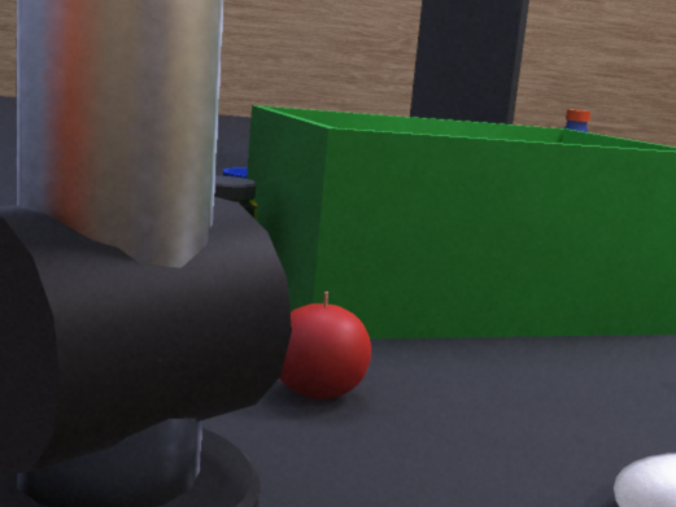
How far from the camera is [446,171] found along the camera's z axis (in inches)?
27.90

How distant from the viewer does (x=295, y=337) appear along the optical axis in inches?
21.88

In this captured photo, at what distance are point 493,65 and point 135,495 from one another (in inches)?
36.76

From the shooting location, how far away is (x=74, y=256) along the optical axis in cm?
30.9

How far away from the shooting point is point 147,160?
0.320 metres

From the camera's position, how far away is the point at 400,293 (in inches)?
28.36

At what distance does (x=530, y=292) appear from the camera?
0.760 meters

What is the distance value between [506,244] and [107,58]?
0.492 meters

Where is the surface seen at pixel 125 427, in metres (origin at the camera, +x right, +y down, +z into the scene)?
(-0.081, 0.066, 0.330)

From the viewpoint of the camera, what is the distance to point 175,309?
330 millimetres

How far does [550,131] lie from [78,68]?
2.589ft

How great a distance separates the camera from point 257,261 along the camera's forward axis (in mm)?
366

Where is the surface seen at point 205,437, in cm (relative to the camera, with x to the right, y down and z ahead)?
(-6.4, 8.9, 42.3)

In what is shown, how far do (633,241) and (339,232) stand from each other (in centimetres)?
28.0
